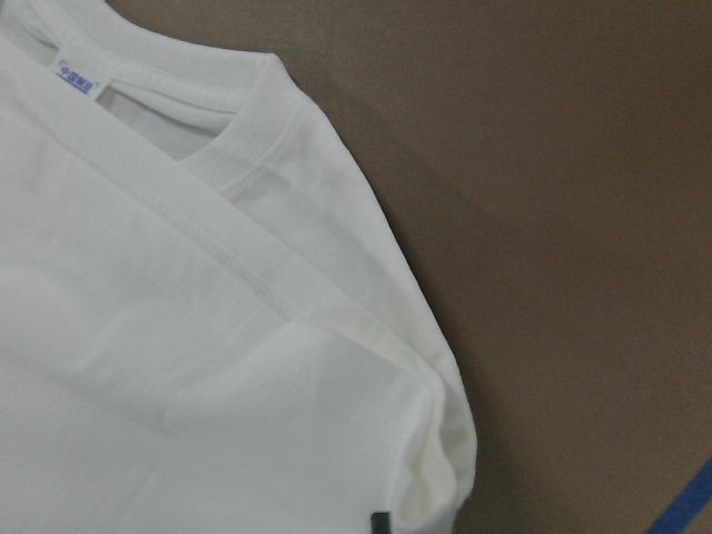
Input: the depth at point (47, 86)?
A) 1021 millimetres B) 245 millimetres C) 500 millimetres
Output: B
Input: Is point (407, 300) more than 140 millimetres from where the picture was taken?
A) No B) Yes
Output: B
Input: How far back from the lens is point (549, 91)?
A) 414 millimetres B) 1626 millimetres C) 821 millimetres D) 209 millimetres
Output: D
Input: I want to know how far point (234, 495) is from point (510, 435).
A) 250 millimetres B) 118 millimetres C) 56 millimetres
Output: B
Input: distance from point (146, 128) to point (347, 383)?
A) 269 millimetres B) 149 millimetres
Output: B
Input: Estimate the distance between the camera and point (234, 495).
A) 217 millimetres B) 124 millimetres C) 377 millimetres D) 657 millimetres
Output: A
Input: Camera-to-point (510, 435) range?
A) 212 millimetres B) 414 millimetres
Output: A
